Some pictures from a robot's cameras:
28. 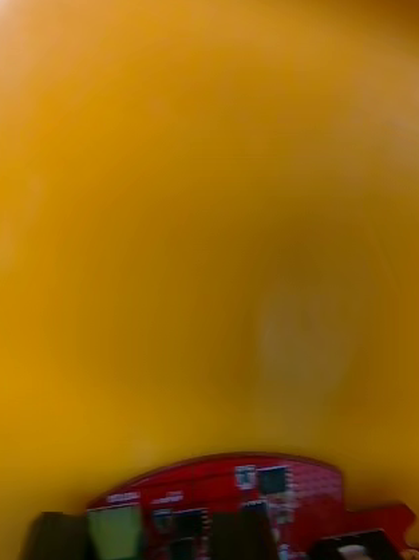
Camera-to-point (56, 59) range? 7.7 centimeters
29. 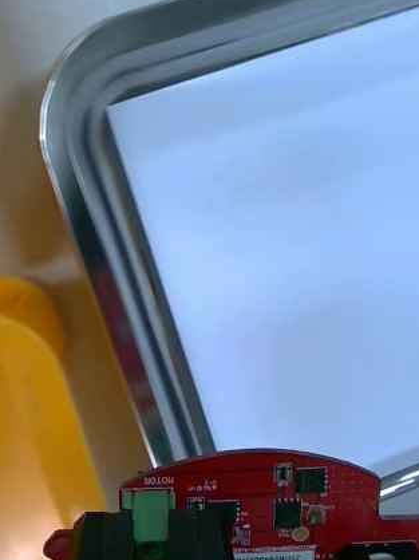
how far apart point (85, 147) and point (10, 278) 6.5 centimeters
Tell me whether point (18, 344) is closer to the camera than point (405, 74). Yep
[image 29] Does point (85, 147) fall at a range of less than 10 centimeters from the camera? Nope
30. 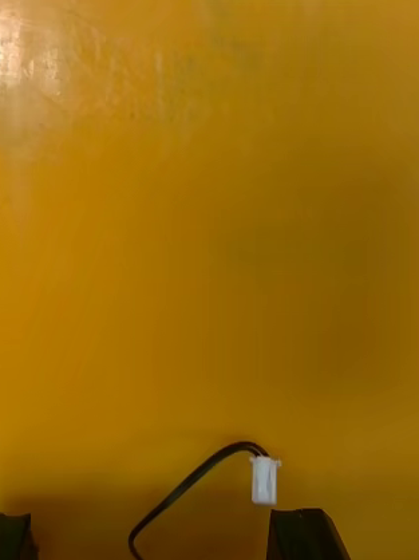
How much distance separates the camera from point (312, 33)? 8.5 centimeters
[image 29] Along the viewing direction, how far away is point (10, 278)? 21.2 centimeters
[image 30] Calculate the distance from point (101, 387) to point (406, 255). 6.0 centimeters
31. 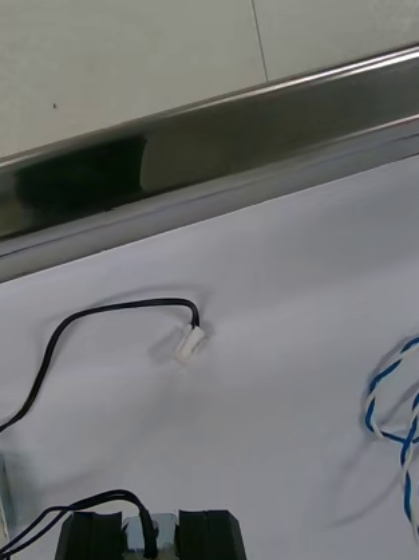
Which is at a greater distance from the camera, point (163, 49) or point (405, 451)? Point (405, 451)
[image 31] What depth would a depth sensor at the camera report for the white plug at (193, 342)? 12.3 centimeters
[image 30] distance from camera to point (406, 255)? 9.7 centimeters
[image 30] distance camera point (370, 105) 8.9 centimeters
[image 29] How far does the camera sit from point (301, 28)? 20.5 centimeters
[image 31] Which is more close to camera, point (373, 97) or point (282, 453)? Point (373, 97)
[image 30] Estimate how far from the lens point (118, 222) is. 8.8 centimeters
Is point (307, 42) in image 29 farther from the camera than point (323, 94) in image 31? Yep
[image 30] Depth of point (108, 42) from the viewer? 8.1 centimeters
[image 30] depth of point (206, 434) 10.1 centimeters
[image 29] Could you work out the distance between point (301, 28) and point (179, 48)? 5.1 centimeters
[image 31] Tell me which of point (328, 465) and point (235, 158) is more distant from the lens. Point (328, 465)
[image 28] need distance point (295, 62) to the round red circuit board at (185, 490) 8.2 centimeters
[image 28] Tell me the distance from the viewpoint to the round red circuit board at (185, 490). 10.6 centimeters
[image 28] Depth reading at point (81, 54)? 7.8 centimeters
